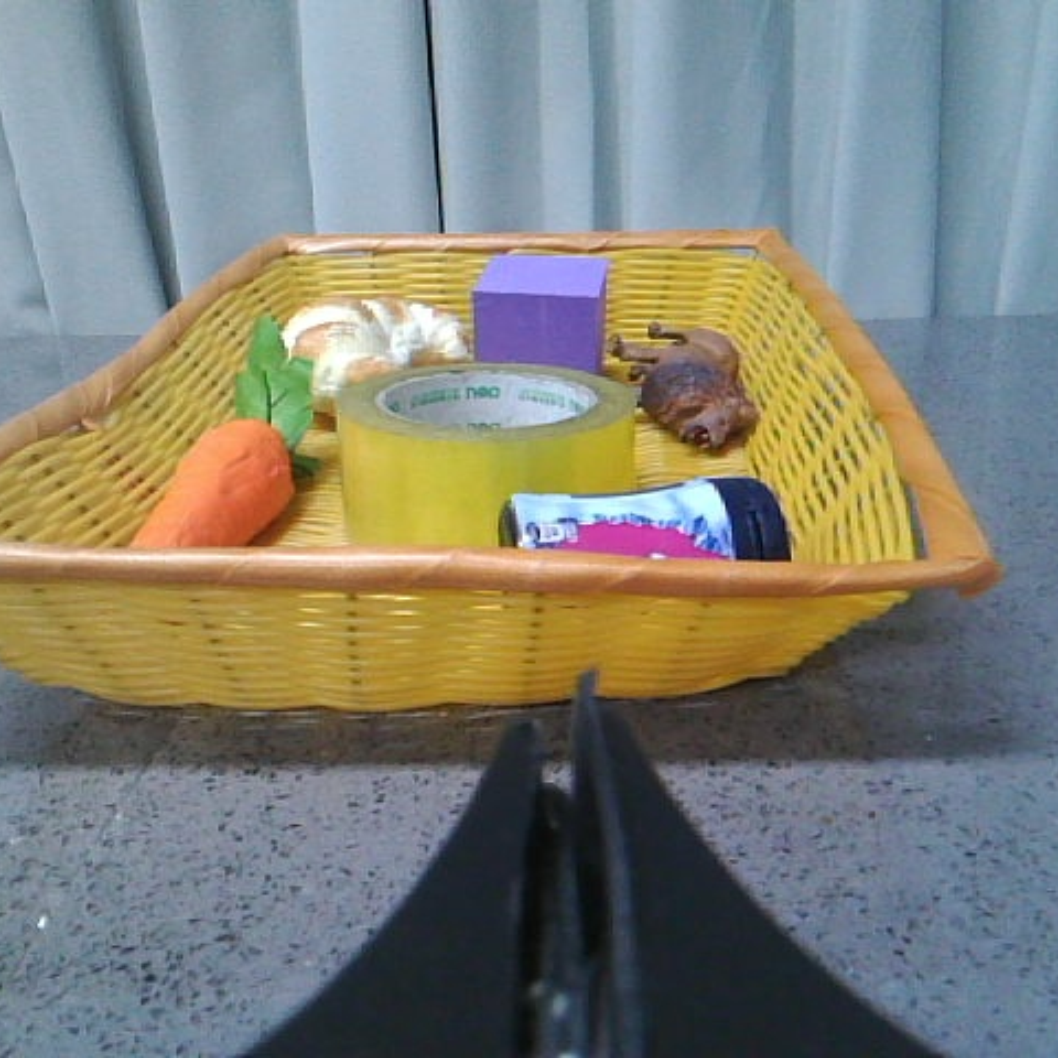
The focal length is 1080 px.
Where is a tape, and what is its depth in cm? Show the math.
Pixel: (483, 448)
Opposite edges: (338, 454), (633, 454)
Apparent span = 633 - 338 = 295 px
Real span: about 10.4 cm
Distance = focal length * real span / apparent span = 1080 * 10.4 / 295 = 38.1 cm
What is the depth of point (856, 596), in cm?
25.8
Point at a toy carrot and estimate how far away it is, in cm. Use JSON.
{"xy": [219, 483], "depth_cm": 38.4}
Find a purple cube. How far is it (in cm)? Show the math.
Pixel: (543, 309)
Opposite edges: (471, 308), (604, 315)
Apparent span = sqrt((604 - 471)^2 + (315 - 308)^2) = 133 px
Real span: about 6.2 cm
Distance = focal length * real span / apparent span = 1080 * 6.2 / 133 = 50.3 cm
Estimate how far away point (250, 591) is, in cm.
26.0
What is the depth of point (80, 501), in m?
0.366
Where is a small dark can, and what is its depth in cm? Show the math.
Pixel: (653, 523)
Opposite edges: (503, 519), (785, 519)
Apparent span = 785 - 503 = 282 px
Real span: about 8.0 cm
Distance = focal length * real span / apparent span = 1080 * 8.0 / 282 = 30.6 cm
